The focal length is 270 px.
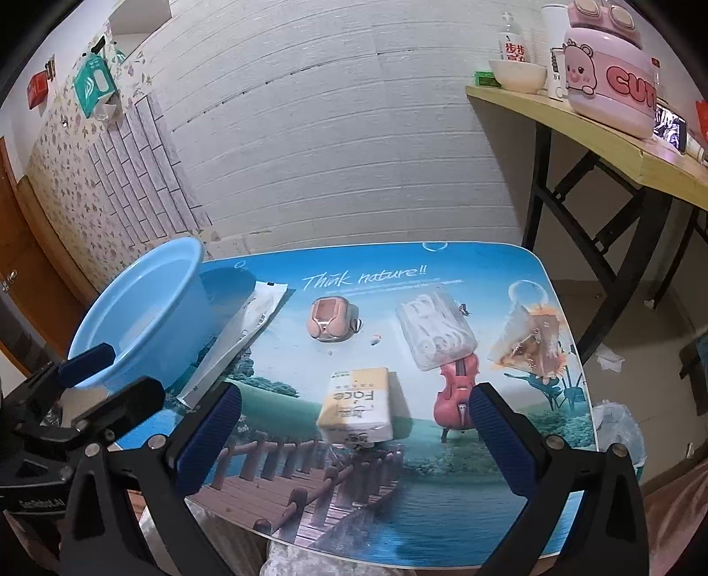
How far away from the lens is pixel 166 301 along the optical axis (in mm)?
360

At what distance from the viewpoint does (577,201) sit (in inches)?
22.41

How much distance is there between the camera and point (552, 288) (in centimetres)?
25.8

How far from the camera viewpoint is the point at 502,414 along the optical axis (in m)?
0.079

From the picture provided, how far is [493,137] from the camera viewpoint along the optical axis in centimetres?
55.2

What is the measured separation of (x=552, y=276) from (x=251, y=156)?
112.0cm

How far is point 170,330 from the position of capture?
22.6 cm

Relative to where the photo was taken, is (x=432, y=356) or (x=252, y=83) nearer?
(x=432, y=356)

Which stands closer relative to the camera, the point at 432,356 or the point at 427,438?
the point at 427,438

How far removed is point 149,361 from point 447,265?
0.353m

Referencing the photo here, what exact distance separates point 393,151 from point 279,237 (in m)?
0.492

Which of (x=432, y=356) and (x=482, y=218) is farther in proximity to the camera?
(x=482, y=218)

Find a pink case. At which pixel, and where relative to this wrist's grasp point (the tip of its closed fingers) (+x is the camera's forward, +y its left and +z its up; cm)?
[329,319], offset (12.7, 2.5, 2.1)

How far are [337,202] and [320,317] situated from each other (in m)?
0.623

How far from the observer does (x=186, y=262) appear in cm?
32.9

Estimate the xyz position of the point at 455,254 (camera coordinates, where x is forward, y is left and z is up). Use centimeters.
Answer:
(33.2, -13.1, 6.4)

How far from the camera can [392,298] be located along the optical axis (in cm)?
29.7

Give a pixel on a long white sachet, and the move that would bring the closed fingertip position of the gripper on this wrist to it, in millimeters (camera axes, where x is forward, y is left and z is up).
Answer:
(229, 346), offset (144, 138, -10)

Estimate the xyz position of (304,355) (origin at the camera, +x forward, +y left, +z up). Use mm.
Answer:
(263, 50, -52)

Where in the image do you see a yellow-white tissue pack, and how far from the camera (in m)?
(356, 406), 0.173 m

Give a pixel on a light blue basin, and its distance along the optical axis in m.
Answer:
(145, 310), 0.349 m
